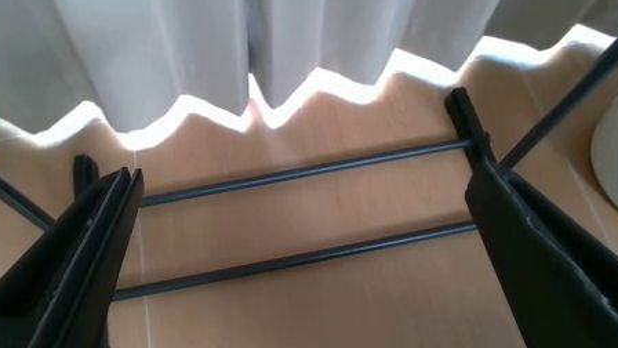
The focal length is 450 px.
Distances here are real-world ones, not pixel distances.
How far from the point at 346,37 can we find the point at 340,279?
43.4 centimetres

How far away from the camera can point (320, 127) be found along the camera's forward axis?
0.936 m

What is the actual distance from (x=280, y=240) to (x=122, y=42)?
0.424m

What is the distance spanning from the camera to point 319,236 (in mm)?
820

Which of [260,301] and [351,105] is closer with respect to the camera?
[260,301]

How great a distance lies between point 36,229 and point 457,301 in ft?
2.535

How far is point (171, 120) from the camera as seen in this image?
0.920 m

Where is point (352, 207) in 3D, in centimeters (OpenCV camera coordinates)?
(7.9, 6.3, 85.1)

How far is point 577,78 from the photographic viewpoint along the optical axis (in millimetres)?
1019

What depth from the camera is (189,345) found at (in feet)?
2.346

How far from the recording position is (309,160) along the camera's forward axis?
2.943 ft

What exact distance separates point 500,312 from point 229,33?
64.1 cm

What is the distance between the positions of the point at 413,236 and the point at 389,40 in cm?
35.7

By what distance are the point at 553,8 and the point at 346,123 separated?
439 millimetres

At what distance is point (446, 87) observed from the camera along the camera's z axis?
0.993m

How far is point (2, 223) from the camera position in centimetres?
80.3

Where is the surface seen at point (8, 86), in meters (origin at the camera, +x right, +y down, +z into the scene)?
(-0.520, -0.153, 0.744)

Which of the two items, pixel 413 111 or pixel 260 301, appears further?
pixel 413 111

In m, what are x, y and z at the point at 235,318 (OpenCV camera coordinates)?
(-0.126, 0.244, 0.743)

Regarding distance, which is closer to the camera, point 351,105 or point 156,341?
point 156,341

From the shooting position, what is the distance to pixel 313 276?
0.786 meters
